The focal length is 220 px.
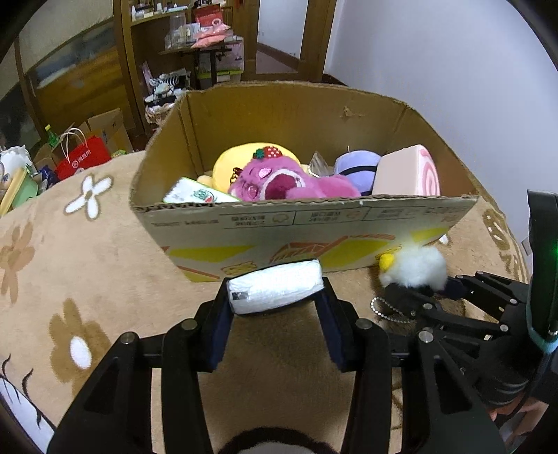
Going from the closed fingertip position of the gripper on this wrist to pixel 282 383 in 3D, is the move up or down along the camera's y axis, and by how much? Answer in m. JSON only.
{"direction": "down", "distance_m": 0.085}

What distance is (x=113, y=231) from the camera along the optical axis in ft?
0.632

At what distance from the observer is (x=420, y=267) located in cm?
13.5

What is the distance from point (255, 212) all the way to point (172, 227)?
4.4 cm

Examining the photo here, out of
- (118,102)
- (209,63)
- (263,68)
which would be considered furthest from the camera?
(263,68)

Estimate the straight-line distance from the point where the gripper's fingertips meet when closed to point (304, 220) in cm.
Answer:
4.7

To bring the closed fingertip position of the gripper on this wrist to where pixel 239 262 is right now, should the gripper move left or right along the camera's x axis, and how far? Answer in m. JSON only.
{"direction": "left", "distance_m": 0.025}

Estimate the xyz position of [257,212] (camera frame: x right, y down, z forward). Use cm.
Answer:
(-0.8, -0.7, 9.8)

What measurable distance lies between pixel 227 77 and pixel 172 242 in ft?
4.562

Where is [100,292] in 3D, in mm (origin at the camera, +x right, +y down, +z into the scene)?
(-176, 64, 155)

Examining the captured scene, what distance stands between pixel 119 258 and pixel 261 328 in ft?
0.515

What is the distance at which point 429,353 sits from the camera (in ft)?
0.171

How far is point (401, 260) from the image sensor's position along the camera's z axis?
0.148m

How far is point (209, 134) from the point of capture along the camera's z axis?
0.205 m

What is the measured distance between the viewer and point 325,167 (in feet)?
0.728

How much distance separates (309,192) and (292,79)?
2.012 meters

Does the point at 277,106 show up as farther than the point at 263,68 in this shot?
No

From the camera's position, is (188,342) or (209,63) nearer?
(188,342)

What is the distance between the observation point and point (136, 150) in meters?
0.927

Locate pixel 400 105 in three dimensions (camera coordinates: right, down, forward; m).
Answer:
(0.142, -0.139, 0.186)

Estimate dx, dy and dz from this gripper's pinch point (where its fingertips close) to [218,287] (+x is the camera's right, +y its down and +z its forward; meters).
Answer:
(-0.049, 0.016, 0.044)

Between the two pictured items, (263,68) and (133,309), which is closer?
(133,309)

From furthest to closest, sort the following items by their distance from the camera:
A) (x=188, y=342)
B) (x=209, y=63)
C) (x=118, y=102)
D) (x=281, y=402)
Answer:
(x=209, y=63)
(x=118, y=102)
(x=281, y=402)
(x=188, y=342)

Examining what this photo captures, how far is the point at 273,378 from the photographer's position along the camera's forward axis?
0.448 feet

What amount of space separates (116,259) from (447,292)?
1.044 feet

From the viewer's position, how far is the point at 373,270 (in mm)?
193

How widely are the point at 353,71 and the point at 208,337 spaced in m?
1.940
